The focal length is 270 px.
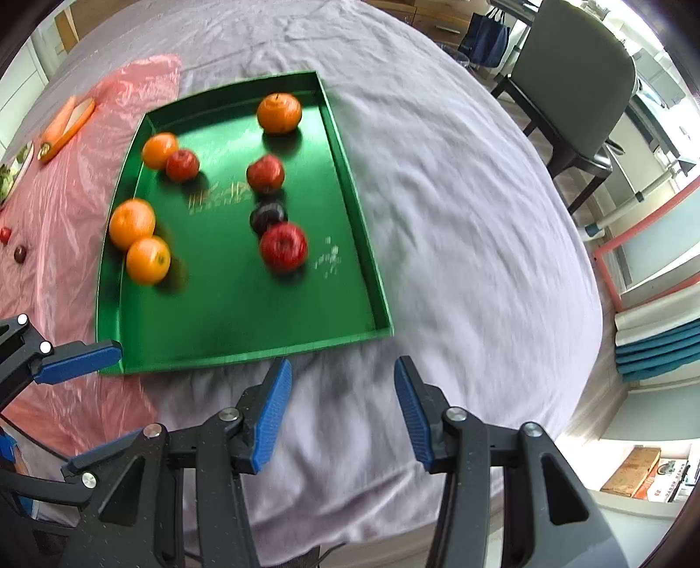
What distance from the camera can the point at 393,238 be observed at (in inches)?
7.91

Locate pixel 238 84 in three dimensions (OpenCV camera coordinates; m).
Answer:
(-0.119, -0.238, 0.222)

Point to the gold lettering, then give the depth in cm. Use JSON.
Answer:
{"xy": [221, 197], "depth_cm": 20.7}

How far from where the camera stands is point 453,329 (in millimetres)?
180

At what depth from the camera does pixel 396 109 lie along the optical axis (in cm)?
24.5

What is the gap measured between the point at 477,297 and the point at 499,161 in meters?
0.173

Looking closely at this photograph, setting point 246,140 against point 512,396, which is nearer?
point 512,396

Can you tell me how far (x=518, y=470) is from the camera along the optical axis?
0.054 meters

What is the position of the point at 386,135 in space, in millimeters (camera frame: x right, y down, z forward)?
(44, -156, 232)

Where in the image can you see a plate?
[16, 173]

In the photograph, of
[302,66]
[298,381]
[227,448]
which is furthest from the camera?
[302,66]

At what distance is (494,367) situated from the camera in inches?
6.88

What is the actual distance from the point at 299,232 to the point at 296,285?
40 mm

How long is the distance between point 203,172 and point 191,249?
0.083 metres

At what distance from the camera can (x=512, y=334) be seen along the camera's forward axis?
0.182m

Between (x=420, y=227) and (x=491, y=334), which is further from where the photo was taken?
(x=420, y=227)

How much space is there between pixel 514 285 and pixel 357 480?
195 mm

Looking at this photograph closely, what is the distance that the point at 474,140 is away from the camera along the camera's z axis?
0.240m

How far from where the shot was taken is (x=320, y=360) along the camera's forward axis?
0.175 m
